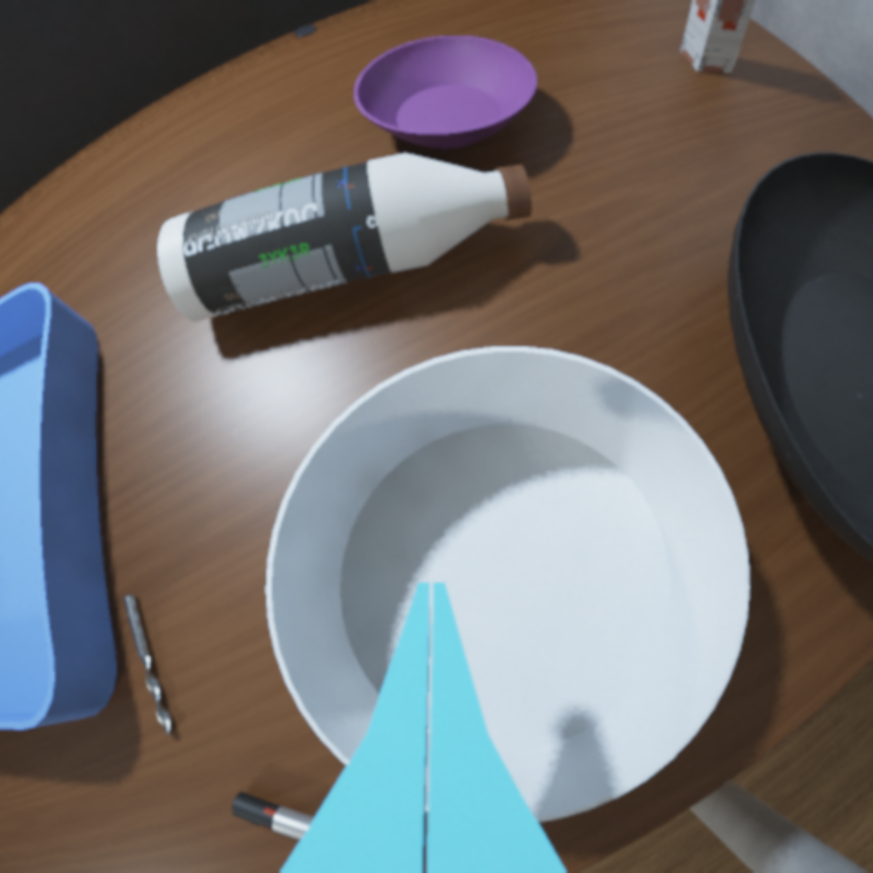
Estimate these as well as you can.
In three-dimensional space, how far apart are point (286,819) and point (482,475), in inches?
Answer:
7.7 in.
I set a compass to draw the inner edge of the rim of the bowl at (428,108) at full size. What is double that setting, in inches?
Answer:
4.6 in.
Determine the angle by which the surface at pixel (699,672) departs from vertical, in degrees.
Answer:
7 deg.
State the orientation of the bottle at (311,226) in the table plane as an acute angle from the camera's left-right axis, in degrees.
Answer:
9 deg.
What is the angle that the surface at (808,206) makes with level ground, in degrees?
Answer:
44 deg.
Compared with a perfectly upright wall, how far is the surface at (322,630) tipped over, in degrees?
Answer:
9 deg.
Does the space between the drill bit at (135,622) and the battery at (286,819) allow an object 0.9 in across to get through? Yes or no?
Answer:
Yes.
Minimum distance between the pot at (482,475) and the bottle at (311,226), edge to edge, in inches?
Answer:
3.2 in.
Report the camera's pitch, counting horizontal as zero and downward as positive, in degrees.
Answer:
72 deg.
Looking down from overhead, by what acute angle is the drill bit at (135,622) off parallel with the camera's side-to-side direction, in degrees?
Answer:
69 deg.
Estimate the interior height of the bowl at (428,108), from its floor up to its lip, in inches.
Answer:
1.2 in.
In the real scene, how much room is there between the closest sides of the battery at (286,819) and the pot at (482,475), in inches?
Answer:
2.6 in.
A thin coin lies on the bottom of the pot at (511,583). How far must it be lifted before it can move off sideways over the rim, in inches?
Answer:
2.5 in.
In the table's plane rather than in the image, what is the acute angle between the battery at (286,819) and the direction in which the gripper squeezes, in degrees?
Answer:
11 deg.
